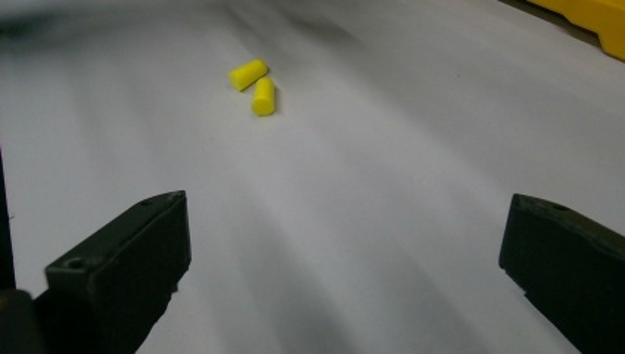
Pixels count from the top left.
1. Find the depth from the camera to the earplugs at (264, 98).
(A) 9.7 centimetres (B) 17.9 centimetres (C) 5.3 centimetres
B
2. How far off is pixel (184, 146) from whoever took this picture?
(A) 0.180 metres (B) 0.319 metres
A
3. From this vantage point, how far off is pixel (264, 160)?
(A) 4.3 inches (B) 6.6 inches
B
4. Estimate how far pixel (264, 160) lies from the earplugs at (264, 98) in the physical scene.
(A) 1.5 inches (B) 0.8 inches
A
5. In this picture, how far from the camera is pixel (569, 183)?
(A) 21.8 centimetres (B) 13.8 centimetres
B
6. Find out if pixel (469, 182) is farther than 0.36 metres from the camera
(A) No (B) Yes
A
